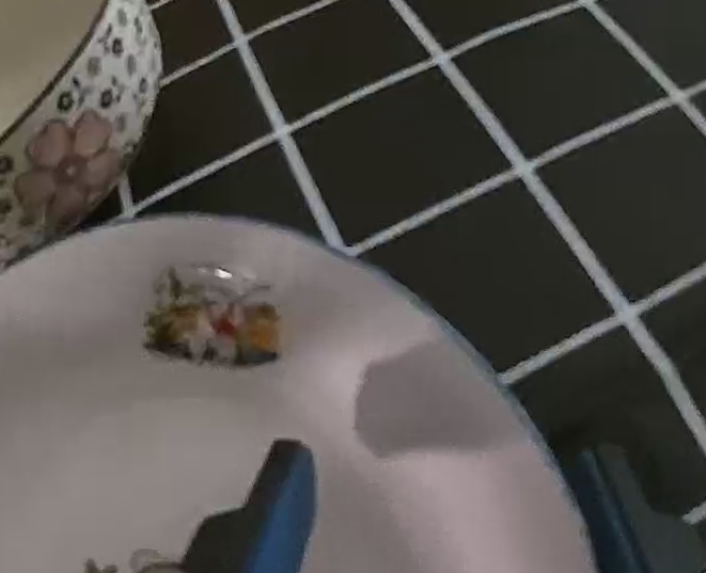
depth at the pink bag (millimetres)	not found
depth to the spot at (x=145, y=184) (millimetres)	188
